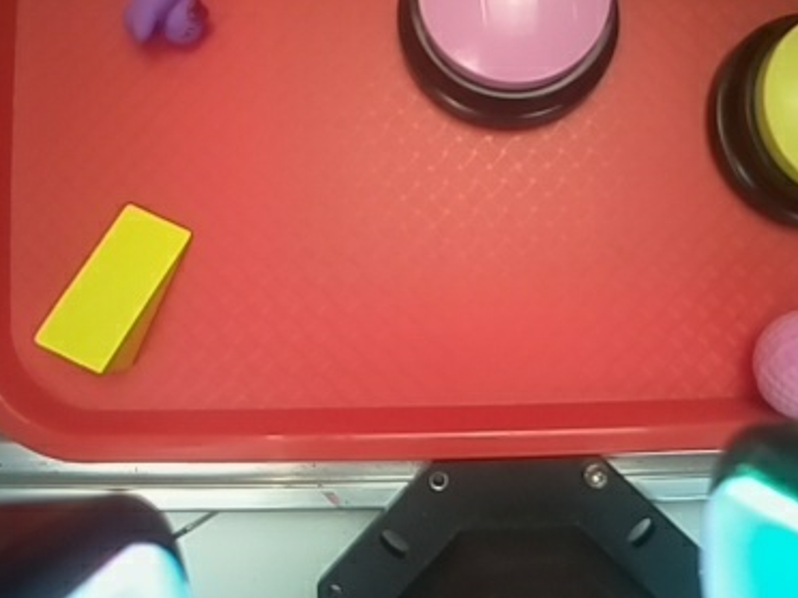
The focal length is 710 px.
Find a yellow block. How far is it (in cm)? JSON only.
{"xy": [95, 326], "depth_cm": 28.2}
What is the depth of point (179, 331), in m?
0.295
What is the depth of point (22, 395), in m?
0.283
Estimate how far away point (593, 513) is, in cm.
27.6
